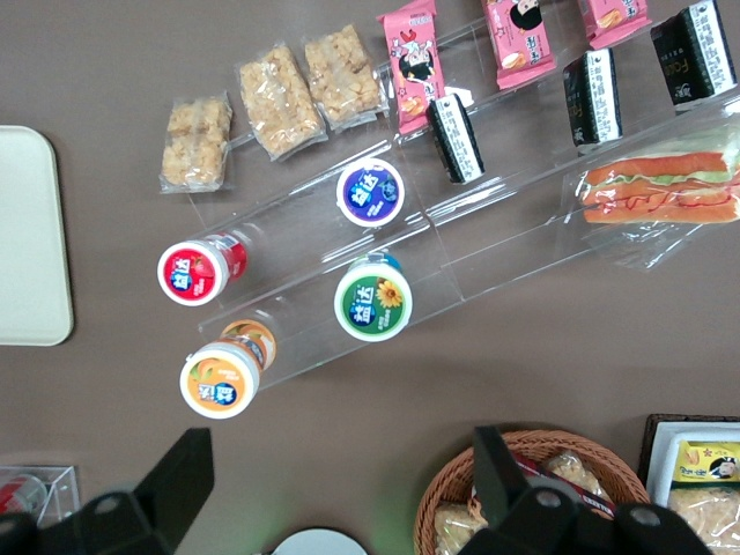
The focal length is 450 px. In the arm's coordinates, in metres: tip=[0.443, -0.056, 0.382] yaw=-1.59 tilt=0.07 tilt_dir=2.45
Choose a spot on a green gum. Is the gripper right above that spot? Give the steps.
Green gum: pixel (372, 301)
Going straight down, the gripper lands at: (371, 313)
Offset right in the image ~ 0.001 m
Offset up in the image ~ 0.009 m
Image right, in the arm's axes = (cos(yaw), sin(yaw)) = (cos(-1.59), sin(-1.59)) = (-0.019, -1.000)
Image up, in the arm's axes = (-sin(yaw), cos(yaw)) = (1.000, -0.019)
Move = offset right * image right + offset up * image up = 0.001 * (-0.019, -1.000) + 0.009 * (1.000, -0.019) = (0.009, -0.001) m
Goal = tip + move = (0.443, -0.056) + (0.009, -0.001) = (0.452, -0.057) m
Length of the move = sqrt(0.009**2 + (-0.001)**2) = 0.009 m
Lined up (within 0.02 m)? 0.009 < 0.02, so yes
